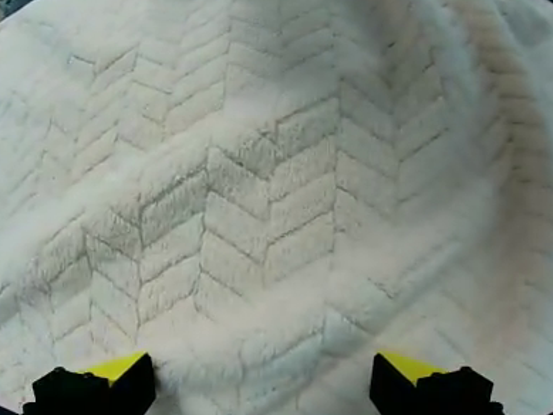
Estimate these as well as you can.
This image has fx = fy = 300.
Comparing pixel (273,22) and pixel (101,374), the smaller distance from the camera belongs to pixel (101,374).
